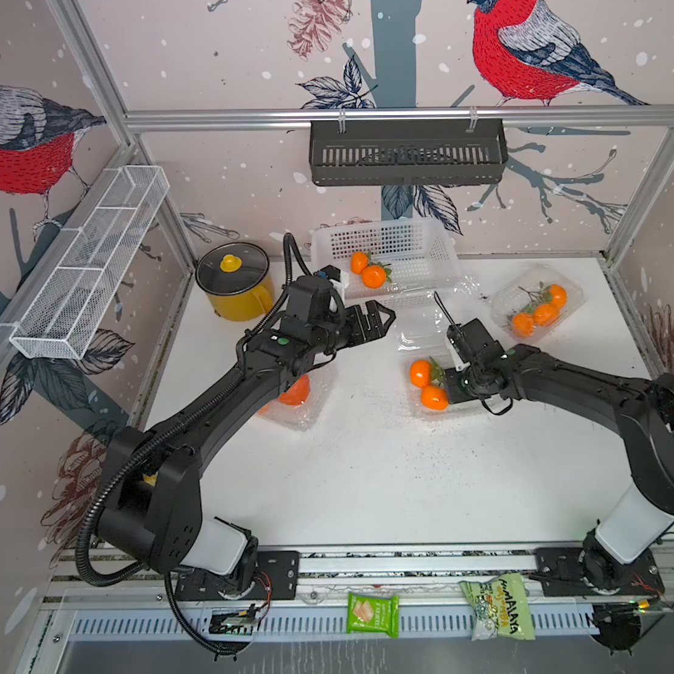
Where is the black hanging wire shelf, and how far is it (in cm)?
(342, 155), 95.5 cm
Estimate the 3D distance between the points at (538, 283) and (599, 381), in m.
0.603
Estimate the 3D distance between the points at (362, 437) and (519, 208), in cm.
71.2
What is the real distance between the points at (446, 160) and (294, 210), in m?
0.408
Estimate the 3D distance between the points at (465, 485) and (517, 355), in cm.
31.7
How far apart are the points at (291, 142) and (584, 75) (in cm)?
64.3
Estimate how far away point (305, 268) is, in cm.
76.4
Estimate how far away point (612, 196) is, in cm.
113.2
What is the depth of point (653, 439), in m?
0.465
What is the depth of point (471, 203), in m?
1.162
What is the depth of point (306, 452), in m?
0.890
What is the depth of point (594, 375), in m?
0.565
